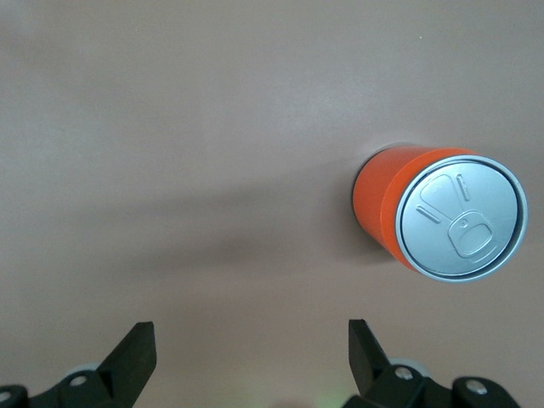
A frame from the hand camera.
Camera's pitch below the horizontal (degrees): 79°
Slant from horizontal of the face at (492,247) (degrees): 7°
